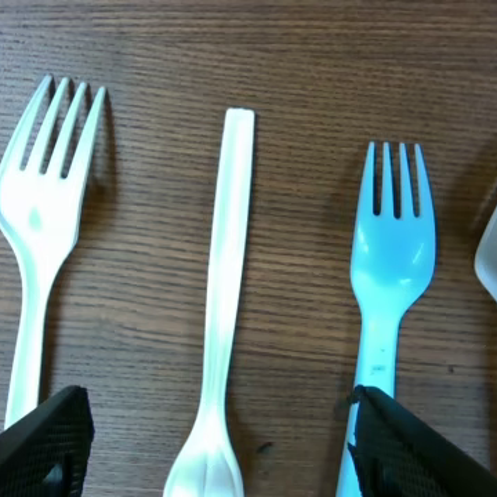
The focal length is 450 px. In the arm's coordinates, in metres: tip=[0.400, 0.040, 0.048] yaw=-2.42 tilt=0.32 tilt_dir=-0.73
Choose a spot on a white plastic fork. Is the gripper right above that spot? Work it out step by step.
White plastic fork: at (36, 199)
Spot straight below the gripper: (230, 326)
Offset right in the picture ~ -0.059 m
Offset up in the picture ~ 0.042 m
Picture right, in the arm's axes = (cos(yaw), sin(yaw)) = (cos(-2.42), sin(-2.42)) = (-0.751, -0.661)
Picture up, in the arm's axes = (-sin(yaw), cos(yaw)) = (0.661, -0.751)
Move = offset right * picture right + offset up * picture up = -0.059 * (-0.751, -0.661) + 0.042 * (0.661, -0.751) = (0.072, 0.007) m
Target = tip + move = (0.400, 0.040) + (0.072, 0.007) = (0.472, 0.047) m
Length of the move = sqrt(0.072**2 + 0.007**2) = 0.072 m
Lined up (within 0.02 m)? 0.072 >= 0.02, so no
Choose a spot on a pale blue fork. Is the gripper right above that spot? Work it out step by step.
Pale blue fork: at (395, 239)
Spot straight below the gripper: (230, 326)
Offset right in the picture ~ 0.050 m
Offset up in the picture ~ 0.031 m
Picture right, in the arm's axes = (cos(yaw), sin(yaw)) = (cos(-2.42), sin(-2.42)) = (-0.751, -0.661)
Picture up, in the arm's axes = (-sin(yaw), cos(yaw)) = (0.661, -0.751)
Move = offset right * picture right + offset up * picture up = 0.050 * (-0.751, -0.661) + 0.031 * (0.661, -0.751) = (-0.017, -0.056) m
Target = tip + move = (0.400, 0.040) + (-0.017, -0.056) = (0.383, -0.016) m
Length of the move = sqrt((-0.017)**2 + (-0.056)**2) = 0.059 m
Lined up (within 0.02 m)? 0.059 >= 0.02, so no
